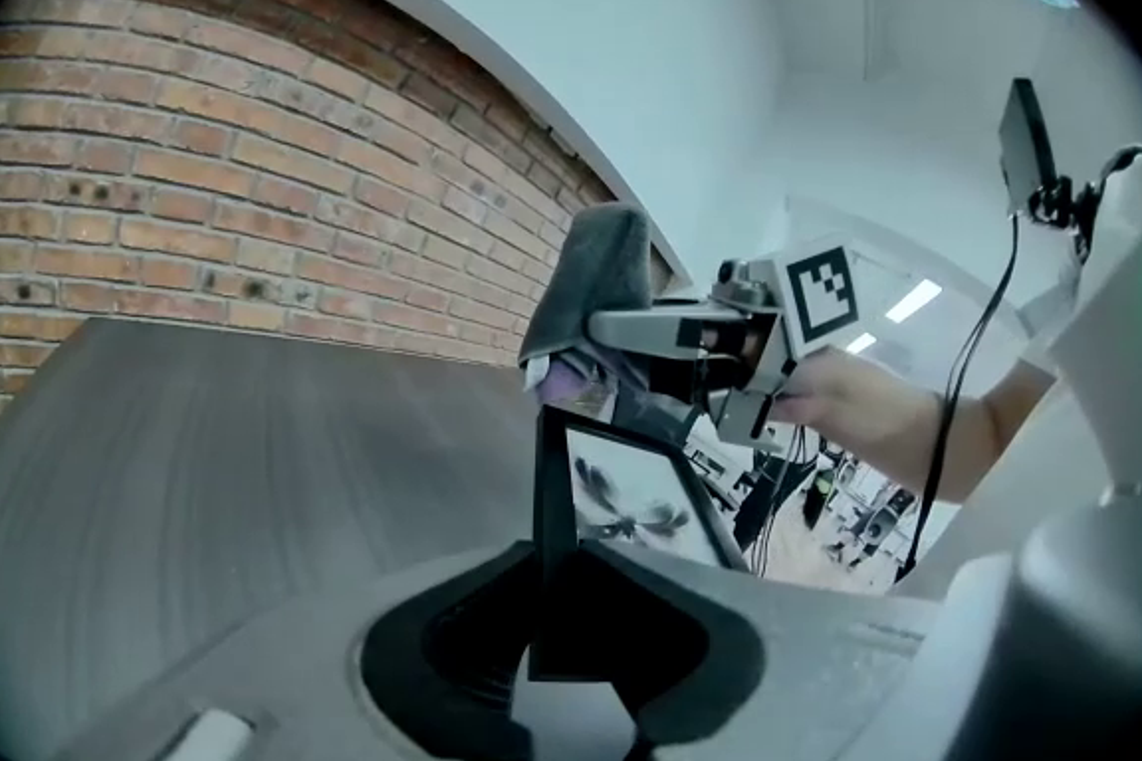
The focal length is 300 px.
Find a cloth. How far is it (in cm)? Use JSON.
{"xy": [603, 260], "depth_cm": 19.4}
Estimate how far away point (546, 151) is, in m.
0.675
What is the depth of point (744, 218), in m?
1.255
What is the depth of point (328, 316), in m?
0.541
